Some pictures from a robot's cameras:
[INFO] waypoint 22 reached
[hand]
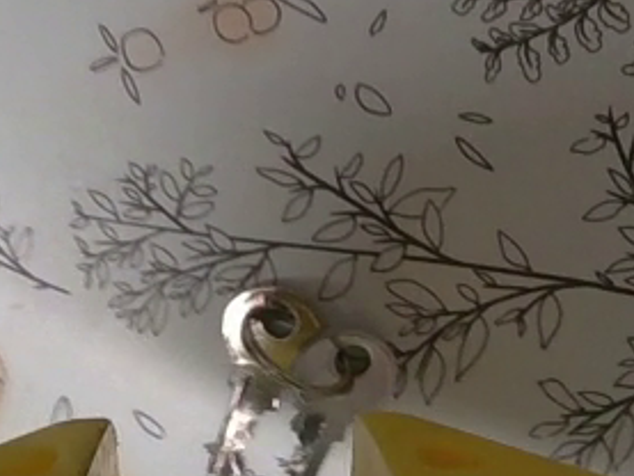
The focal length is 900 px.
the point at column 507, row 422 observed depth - 12.2 cm
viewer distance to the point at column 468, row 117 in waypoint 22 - 11.2 cm
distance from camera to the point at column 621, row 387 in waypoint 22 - 11.9 cm
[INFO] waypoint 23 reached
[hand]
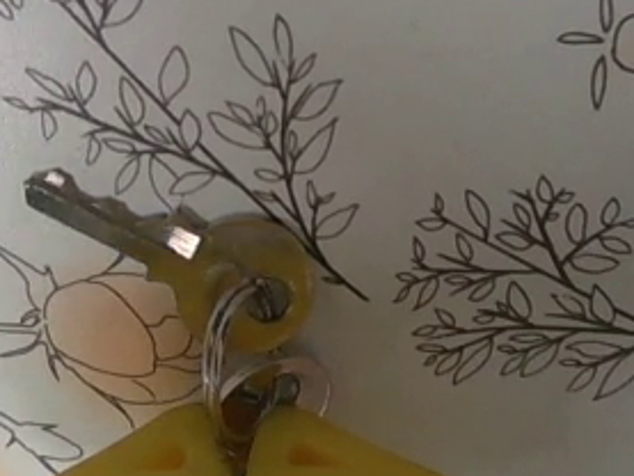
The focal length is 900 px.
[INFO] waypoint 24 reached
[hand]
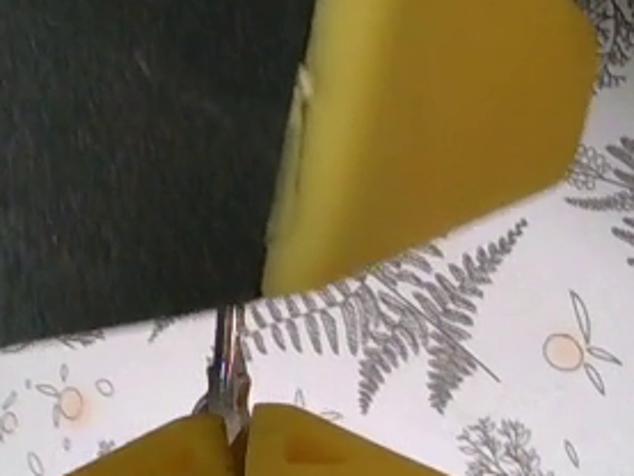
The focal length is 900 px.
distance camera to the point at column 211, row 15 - 5.8 cm
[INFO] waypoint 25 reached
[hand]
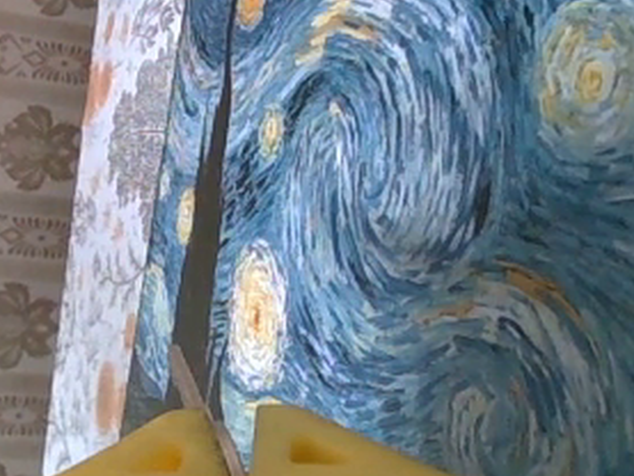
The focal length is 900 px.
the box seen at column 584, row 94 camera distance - 9.2 cm
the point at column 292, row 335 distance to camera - 13.4 cm
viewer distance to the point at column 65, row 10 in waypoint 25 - 69.3 cm
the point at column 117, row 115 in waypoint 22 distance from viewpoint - 11.7 cm
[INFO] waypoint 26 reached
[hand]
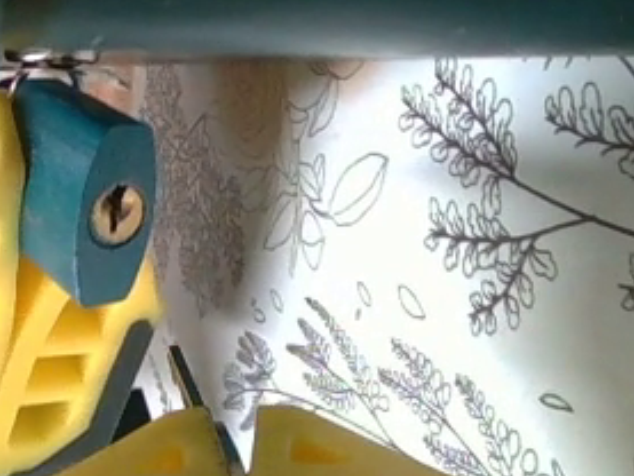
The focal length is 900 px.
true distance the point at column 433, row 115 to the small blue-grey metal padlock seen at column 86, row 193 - 4.6 cm
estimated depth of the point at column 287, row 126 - 16.0 cm
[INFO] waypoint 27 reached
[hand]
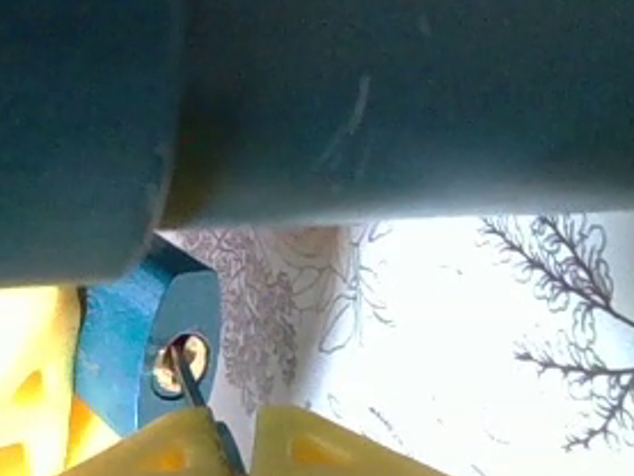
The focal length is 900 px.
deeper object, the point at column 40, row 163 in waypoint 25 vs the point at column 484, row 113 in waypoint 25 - the point at column 40, row 163 in waypoint 25
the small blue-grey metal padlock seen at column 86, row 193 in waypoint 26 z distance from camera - 11.0 cm
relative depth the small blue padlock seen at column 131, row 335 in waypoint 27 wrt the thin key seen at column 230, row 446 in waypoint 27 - 2.2 cm
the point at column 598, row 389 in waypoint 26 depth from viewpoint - 9.6 cm
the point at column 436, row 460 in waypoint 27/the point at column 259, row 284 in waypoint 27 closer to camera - the point at column 436, row 460 in waypoint 27
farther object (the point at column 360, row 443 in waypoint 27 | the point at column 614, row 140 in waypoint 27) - the point at column 360, row 443 in waypoint 27
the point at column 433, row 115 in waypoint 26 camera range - 11.8 cm
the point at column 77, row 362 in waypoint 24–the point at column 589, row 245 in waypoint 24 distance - 15.1 cm
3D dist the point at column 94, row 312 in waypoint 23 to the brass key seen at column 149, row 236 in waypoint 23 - 1.1 cm
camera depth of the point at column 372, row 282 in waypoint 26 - 13.7 cm
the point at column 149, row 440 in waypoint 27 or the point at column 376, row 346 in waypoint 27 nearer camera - the point at column 149, row 440 in waypoint 27
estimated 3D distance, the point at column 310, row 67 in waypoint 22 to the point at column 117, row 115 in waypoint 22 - 2.7 cm
